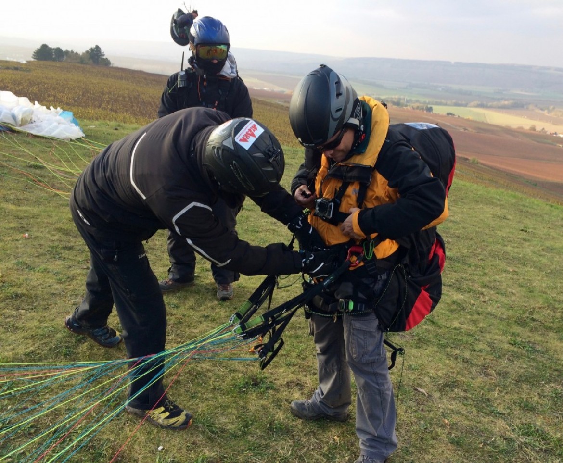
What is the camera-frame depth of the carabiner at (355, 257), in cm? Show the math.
Edges: (355, 245), (355, 267)
Physical size across the line of sight ~ 14.8 cm
Size in pixels = 267 - 245 = 22 px
Focal length ~ 450 px
Distance = focal length * physical size / size in pixels = 450 * 14.8 / 22 = 302.7 cm
